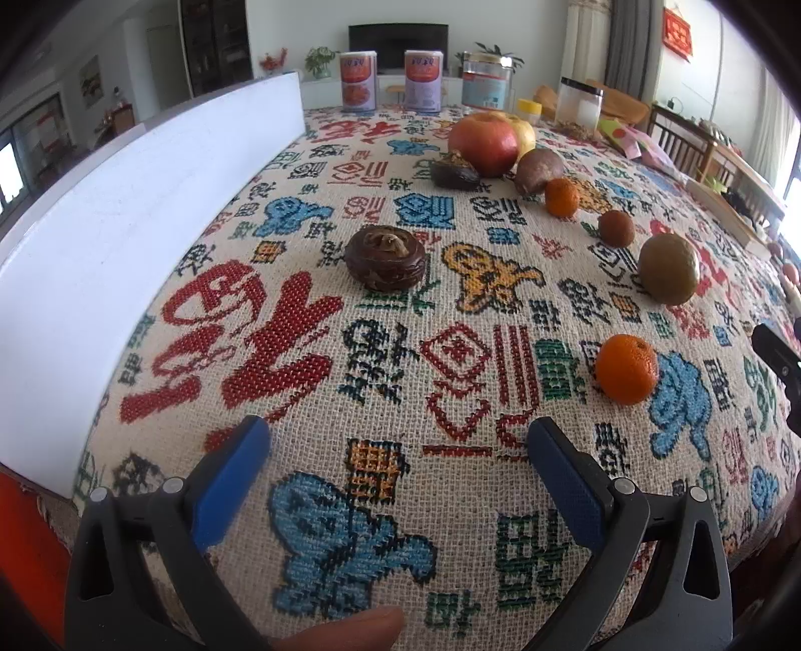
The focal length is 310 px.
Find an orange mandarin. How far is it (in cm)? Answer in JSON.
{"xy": [626, 368], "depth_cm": 10.2}
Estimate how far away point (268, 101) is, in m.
0.249
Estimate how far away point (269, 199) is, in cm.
23.1
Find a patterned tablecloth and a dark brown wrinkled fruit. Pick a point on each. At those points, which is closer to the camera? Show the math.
Patterned tablecloth: pixel (381, 391), depth ≈ 12.4 cm
Dark brown wrinkled fruit: pixel (386, 257), depth ≈ 14.5 cm
Compare the depths: 12.4 < 14.5
Answer: patterned tablecloth
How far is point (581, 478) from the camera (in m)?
0.067
